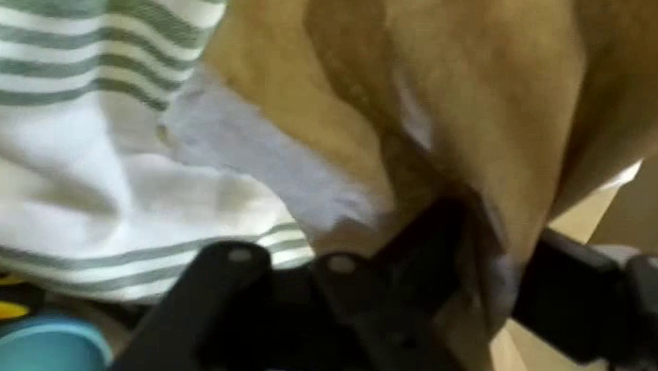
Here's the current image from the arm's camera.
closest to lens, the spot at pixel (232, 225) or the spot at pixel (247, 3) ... The spot at pixel (247, 3)
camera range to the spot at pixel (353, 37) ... 14.5 centimeters
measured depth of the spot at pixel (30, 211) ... 31.4 centimeters
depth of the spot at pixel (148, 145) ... 33.1 centimeters
